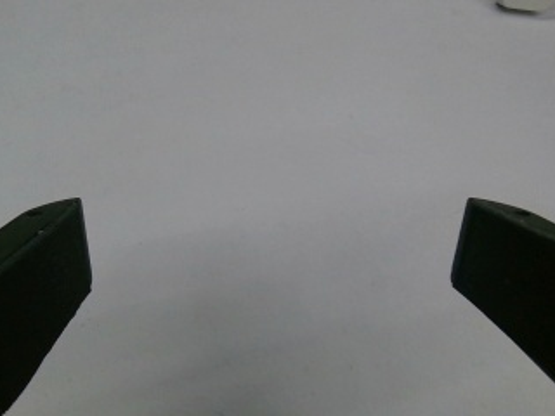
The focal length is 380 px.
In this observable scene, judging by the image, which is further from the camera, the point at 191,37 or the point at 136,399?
the point at 191,37

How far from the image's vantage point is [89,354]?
149 millimetres

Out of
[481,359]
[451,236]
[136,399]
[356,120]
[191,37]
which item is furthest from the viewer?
[191,37]

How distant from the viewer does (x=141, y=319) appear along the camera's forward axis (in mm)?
159

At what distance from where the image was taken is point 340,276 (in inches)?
7.00

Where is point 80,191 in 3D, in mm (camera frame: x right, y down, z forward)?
(-103, -9, 189)

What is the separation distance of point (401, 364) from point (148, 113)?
188mm

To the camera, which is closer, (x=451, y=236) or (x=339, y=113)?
(x=451, y=236)

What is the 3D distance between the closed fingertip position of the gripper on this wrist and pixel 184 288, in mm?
78

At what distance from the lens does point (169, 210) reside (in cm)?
18.8

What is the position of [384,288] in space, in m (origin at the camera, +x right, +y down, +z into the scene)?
(0.048, 0.037, 0.177)

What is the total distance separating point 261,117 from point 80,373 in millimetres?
162

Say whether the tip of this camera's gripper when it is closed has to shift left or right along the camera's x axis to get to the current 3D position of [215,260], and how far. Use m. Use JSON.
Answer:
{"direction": "left", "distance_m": 0.030}

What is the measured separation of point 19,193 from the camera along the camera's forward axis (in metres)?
0.185

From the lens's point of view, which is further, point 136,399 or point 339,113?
point 339,113

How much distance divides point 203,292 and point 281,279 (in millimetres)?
36

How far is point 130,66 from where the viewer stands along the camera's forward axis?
0.241 meters

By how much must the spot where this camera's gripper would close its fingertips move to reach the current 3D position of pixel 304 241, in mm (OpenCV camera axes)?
(12, 14, 73)

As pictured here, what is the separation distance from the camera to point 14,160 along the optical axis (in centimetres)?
19.5

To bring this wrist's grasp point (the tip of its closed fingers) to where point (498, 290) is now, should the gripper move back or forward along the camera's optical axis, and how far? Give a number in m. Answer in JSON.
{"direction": "back", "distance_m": 0.025}

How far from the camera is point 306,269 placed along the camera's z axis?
17.8 cm

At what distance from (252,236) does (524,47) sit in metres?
0.245

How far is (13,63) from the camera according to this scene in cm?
23.5

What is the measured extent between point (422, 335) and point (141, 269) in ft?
0.420

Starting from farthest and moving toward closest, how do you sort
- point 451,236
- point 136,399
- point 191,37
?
1. point 191,37
2. point 451,236
3. point 136,399

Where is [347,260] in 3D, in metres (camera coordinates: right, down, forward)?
(0.033, 0.025, 0.182)

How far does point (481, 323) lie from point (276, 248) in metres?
0.095
